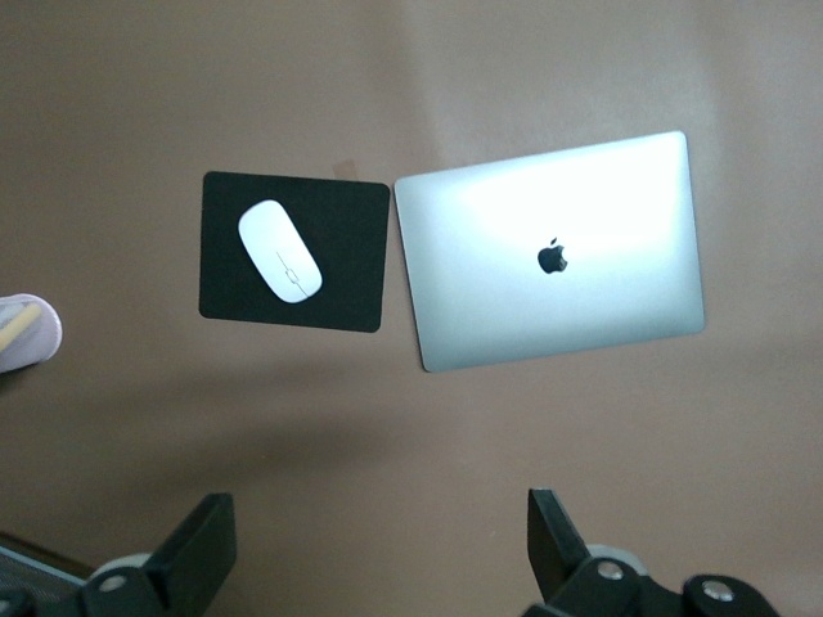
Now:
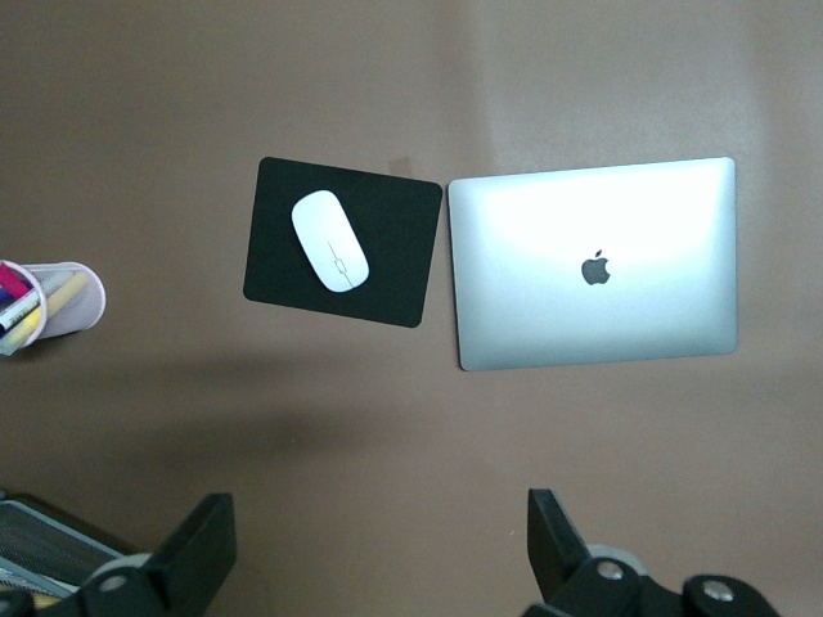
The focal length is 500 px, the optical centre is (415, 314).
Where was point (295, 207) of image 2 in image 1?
[241, 220]
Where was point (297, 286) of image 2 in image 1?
[252, 300]
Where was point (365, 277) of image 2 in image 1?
[319, 284]
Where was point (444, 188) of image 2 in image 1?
[391, 187]
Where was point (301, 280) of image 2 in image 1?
[255, 294]
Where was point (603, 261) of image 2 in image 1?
[560, 249]
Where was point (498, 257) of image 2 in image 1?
[452, 254]
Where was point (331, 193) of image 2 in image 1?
[276, 203]
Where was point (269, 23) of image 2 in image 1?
[199, 35]
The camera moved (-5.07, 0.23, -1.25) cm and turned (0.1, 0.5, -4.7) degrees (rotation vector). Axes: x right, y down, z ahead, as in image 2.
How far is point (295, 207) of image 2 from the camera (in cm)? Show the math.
Match in image 1: (241, 220)
Lens distortion: small
Corrected for the turn = (241, 220) rotated by (-0.1, -0.5, 4.7) degrees = (244, 206)
Disparity in x = 244 − 295 = -51 px
Pixels from centre = 244 − 415 = -171 px
Depth = (focal length × move right − pixels from centre × move ahead) / disparity = (500 × (-5.07) − (-171) × (-1.25)) / (-51) = (-2535 − 213.75) / (-51) = -2748.75 / (-51) = 53.9 cm
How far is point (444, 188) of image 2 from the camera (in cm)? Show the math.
Match in image 1: (391, 187)
Lens distortion: small
Corrected for the turn = (391, 187) rotated by (-0.1, -0.5, 4.7) degrees = (397, 186)
Disparity in x = 397 − 444 = -47 px
Pixels from centre = 397 − 415 = -18 px
Depth = (focal length × move right − pixels from centre × move ahead) / disparity = (500 × (-5.07) − (-18) × (-1.25)) / (-47) = (-2535 − 22.5) / (-47) = -2557.5 / (-47) = 54.4 cm
